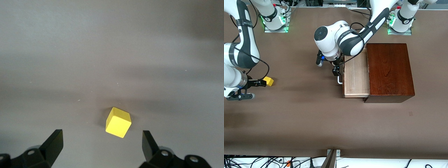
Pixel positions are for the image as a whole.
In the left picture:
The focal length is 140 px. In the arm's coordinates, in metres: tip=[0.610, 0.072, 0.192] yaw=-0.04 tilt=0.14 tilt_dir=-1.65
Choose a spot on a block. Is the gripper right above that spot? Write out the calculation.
Block: at (118, 122)
Where the gripper would land: (108, 88)
Gap right in the picture ≈ 0.024 m
Gap up in the picture ≈ -0.072 m
Picture right, in the arm's axes = (cos(yaw), sin(yaw)) = (cos(-0.04), sin(-0.04)) = (0.999, -0.040)
Picture up, in the arm's axes = (-sin(yaw), cos(yaw)) = (0.040, 0.999)
Move = gap right × picture right + gap up × picture up = 0.024 × (0.999, -0.040) + (-0.072) × (0.040, 0.999) = (0.021, -0.073) m
Target = tip + move = (0.610, 0.072) + (0.021, -0.073) = (0.631, -0.001) m
Length of the move = √(0.021² + (-0.073)²) = 0.076 m
Lined up (within 0.02 m)? 0.076 ≥ 0.02, so no
